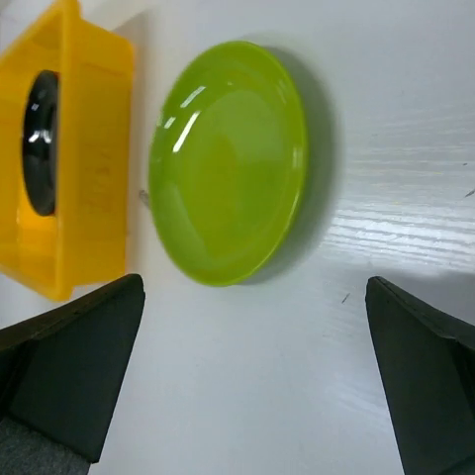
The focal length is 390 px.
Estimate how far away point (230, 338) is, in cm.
25.8
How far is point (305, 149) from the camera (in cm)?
20.3
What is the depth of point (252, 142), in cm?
23.7
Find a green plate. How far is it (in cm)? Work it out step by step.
Pixel: (230, 150)
Edges: (228, 43), (228, 284)
Apparent size = 284 − 43 = 241 px
True size ≈ 14.6 cm
Distance = focal length × true size / apparent size = 390 × 14.6 / 241 = 23.6 cm
